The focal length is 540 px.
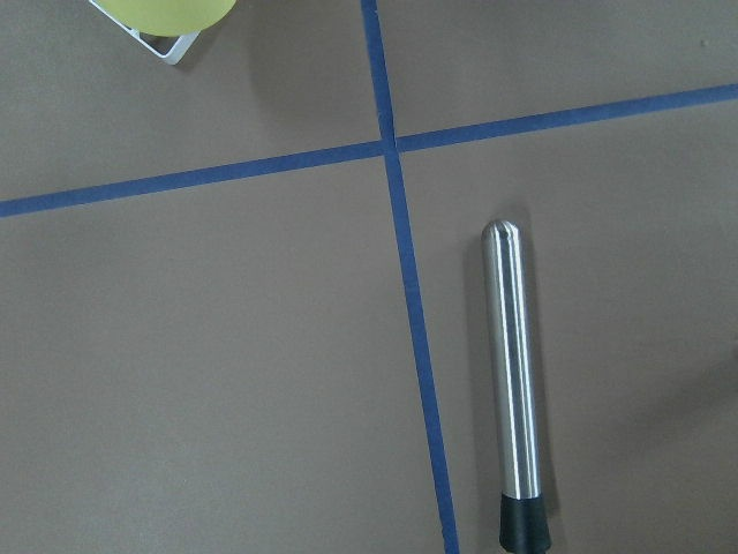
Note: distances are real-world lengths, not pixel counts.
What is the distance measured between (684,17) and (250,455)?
0.40 metres

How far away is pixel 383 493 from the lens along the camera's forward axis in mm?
359

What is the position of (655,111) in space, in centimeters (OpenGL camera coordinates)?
(18.2, 10.7, -34.0)

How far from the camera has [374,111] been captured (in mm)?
342

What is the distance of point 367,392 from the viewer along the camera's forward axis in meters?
0.35

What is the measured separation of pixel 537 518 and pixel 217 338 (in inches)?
9.27

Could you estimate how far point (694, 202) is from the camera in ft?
1.13

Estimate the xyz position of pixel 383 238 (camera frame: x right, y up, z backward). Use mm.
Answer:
(9, 27, -347)

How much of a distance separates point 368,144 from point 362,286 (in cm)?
9.1

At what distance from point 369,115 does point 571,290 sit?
0.564ft

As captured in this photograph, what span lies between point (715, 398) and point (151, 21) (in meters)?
0.40

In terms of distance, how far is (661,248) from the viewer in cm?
34.6

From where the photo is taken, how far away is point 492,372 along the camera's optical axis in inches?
13.52

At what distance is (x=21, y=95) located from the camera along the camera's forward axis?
343mm

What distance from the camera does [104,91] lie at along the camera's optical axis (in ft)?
1.12

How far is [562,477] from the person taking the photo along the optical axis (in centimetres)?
35.7

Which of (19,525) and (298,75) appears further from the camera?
(19,525)

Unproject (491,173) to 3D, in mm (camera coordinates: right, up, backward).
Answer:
(78, 68, -344)

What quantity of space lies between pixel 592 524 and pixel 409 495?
124 millimetres
